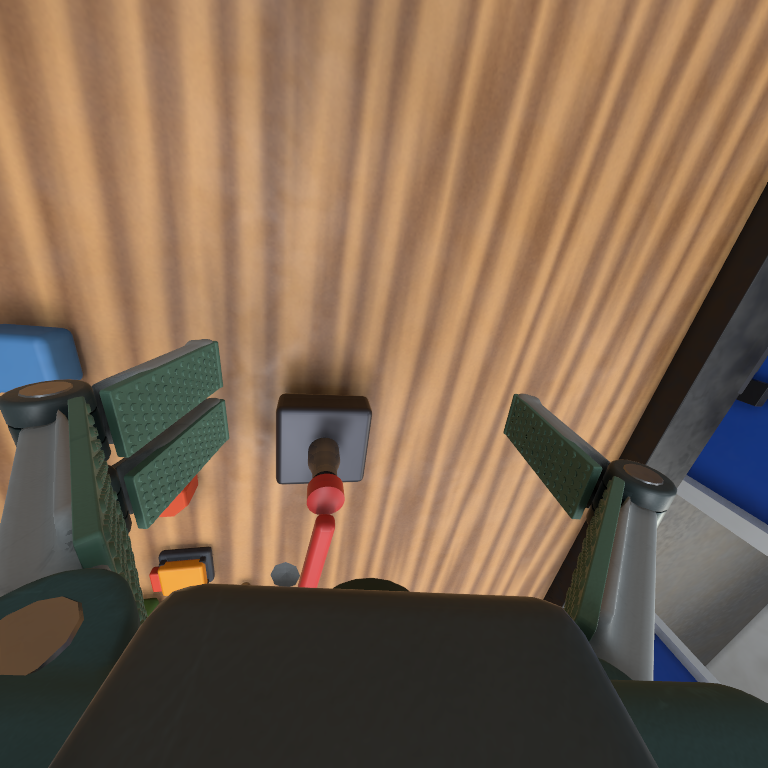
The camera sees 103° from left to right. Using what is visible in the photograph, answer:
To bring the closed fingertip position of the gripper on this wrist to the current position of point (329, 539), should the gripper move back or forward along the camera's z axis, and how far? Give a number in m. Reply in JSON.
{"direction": "forward", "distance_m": 0.094}

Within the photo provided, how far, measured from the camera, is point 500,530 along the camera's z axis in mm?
605

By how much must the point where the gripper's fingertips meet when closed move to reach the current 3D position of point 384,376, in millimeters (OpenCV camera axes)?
(9, -21, 236)

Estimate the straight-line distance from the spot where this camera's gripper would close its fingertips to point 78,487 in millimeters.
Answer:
127

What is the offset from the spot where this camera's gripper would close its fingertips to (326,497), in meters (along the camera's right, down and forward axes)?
(-0.045, 0.095, 0.106)

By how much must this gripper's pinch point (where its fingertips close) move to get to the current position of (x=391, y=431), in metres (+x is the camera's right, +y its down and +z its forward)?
(0.020, 0.060, 0.276)

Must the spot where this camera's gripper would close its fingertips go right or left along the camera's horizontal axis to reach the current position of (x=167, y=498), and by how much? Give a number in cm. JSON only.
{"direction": "left", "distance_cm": 8.5}

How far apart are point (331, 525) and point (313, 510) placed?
30 mm

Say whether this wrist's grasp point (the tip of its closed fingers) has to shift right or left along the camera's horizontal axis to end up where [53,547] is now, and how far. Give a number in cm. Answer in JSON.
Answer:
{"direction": "left", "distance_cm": 4.9}

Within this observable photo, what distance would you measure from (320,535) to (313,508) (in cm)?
2.8

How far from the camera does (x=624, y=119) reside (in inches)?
13.44

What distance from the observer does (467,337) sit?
413mm

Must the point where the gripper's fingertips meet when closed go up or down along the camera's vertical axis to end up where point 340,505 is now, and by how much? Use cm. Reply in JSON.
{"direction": "down", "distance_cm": 10.6}

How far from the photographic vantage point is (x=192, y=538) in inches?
18.00

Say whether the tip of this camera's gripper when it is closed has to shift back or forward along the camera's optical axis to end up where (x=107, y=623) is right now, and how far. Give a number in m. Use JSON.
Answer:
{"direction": "back", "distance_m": 0.137}

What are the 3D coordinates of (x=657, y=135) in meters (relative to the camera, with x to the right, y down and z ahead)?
(0.322, -0.293, 0.356)

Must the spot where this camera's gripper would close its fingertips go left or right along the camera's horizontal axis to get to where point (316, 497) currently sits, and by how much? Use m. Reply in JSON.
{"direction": "left", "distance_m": 0.054}

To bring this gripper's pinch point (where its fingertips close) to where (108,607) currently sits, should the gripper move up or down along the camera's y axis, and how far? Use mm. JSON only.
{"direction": "down", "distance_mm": 18}

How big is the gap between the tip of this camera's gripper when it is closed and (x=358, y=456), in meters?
0.216

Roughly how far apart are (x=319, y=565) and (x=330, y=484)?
74 millimetres
